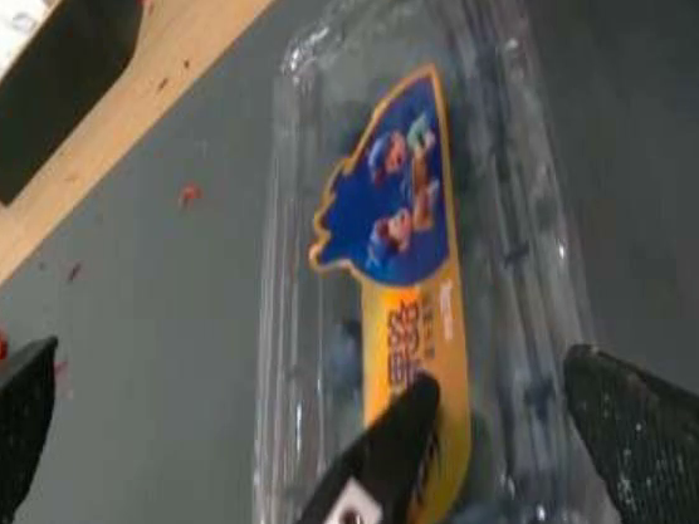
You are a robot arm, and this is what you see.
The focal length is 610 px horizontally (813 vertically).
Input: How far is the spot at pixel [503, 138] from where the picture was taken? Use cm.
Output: 24 cm
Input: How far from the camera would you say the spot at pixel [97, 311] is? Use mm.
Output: 395 mm
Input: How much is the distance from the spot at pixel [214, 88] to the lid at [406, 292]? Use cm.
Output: 27 cm
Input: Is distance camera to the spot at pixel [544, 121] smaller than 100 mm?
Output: No
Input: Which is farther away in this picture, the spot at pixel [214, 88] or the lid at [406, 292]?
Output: The spot at pixel [214, 88]
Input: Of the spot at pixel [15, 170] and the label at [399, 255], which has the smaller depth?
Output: The label at [399, 255]
